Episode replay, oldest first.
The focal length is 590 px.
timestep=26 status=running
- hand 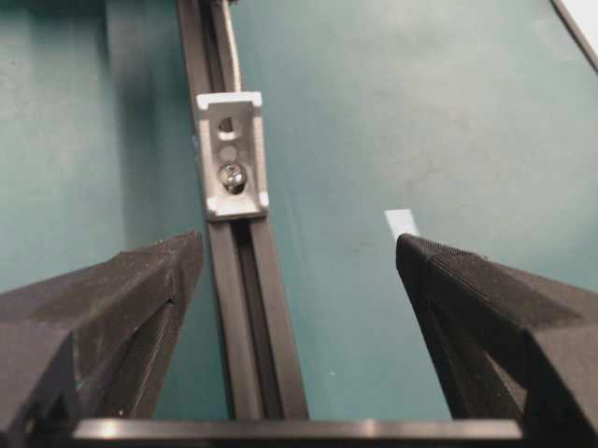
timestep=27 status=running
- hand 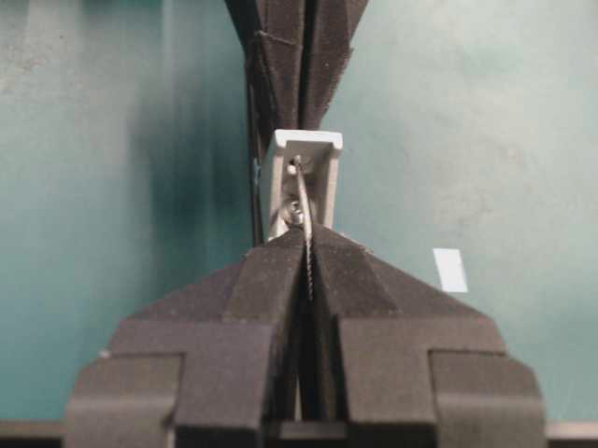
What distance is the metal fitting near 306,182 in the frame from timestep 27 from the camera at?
17.8 cm from the camera.
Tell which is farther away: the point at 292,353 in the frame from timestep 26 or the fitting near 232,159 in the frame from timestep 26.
It would be the fitting near 232,159 in the frame from timestep 26.
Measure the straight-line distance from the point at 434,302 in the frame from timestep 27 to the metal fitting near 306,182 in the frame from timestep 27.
Close to 10.5 cm.
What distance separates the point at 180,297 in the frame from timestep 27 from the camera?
It's roughly 8.1 cm from the lens.
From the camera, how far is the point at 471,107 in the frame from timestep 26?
I'd say 27.9 cm.
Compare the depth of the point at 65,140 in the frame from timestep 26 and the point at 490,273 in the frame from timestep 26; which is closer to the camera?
That's the point at 490,273 in the frame from timestep 26.
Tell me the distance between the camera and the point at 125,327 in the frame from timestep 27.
Roughly 7.0 cm from the viewpoint.
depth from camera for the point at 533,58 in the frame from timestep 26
The camera is 30.4 cm from the point at 533,58 in the frame from timestep 26.
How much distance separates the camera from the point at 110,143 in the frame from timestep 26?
The depth is 23.8 cm.
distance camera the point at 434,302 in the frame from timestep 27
About 7.6 cm.
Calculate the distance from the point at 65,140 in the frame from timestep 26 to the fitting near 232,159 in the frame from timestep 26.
Around 8.7 cm.
